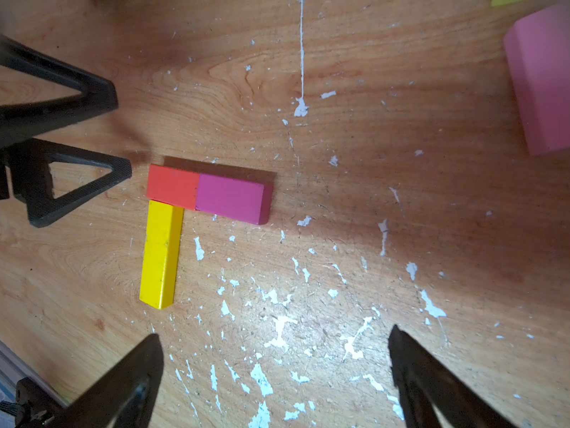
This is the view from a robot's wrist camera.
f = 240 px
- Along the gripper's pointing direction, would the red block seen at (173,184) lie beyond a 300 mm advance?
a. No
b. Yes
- a. No
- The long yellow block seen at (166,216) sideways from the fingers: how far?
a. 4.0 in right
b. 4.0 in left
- b. 4.0 in left
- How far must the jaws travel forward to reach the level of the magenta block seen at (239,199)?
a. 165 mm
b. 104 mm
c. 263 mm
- b. 104 mm
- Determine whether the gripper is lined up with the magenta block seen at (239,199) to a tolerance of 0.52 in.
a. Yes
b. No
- b. No
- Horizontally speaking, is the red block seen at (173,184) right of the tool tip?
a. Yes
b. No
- b. No
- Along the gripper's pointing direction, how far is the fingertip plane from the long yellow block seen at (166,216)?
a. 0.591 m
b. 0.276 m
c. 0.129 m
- c. 0.129 m
